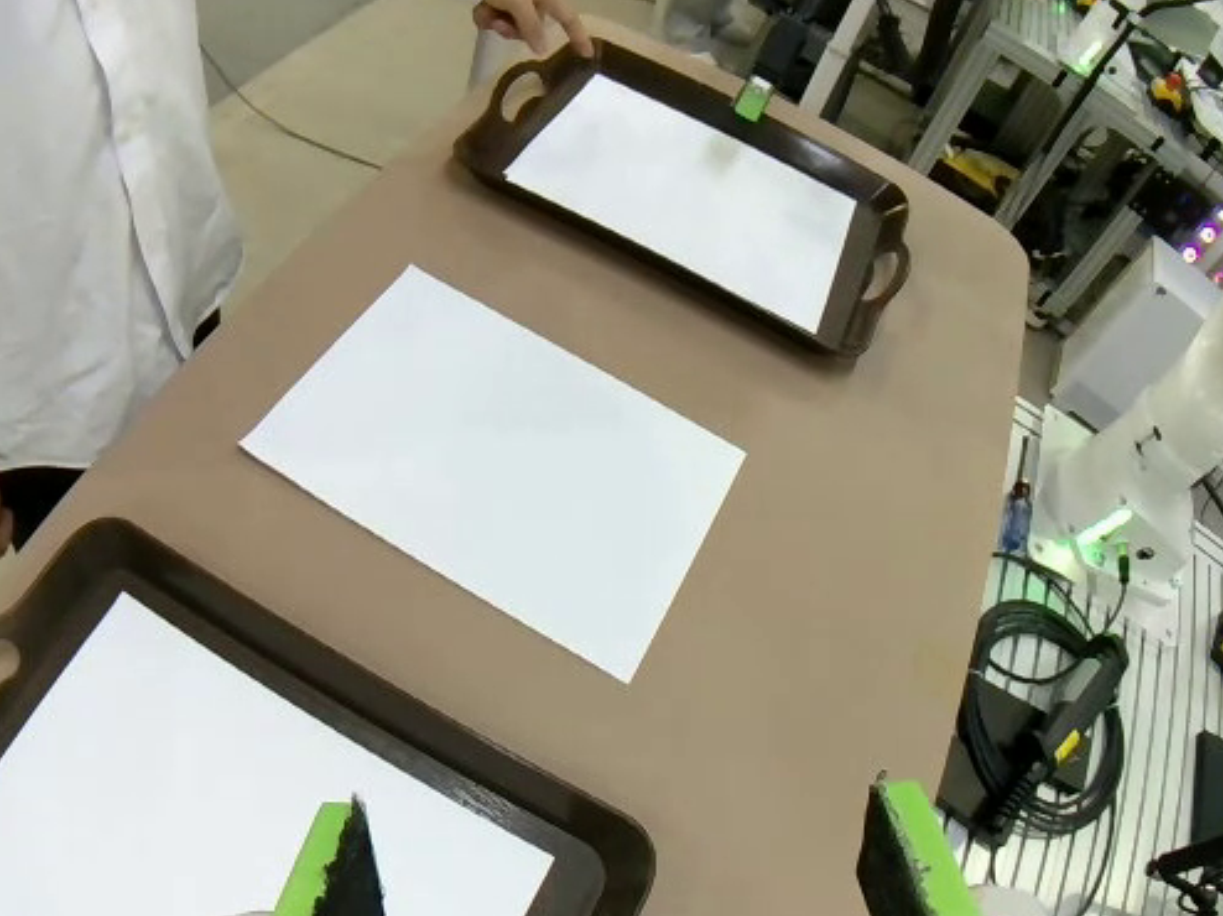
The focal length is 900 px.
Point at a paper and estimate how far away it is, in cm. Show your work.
Position in the image: (508, 464)
Edge pixels: (323, 358), (687, 568)
Size in the image = √((687 − 323)² + (568 − 358)²) = 420 px
Physical size ≈ 29.3 cm
Depth = focal length × physical size / size in the image = 900 × 29.3 / 420 = 62.8 cm
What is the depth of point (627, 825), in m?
0.48
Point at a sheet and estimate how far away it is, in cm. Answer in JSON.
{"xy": [746, 221], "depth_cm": 78.3}
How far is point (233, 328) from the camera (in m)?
0.60
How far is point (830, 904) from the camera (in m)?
0.51
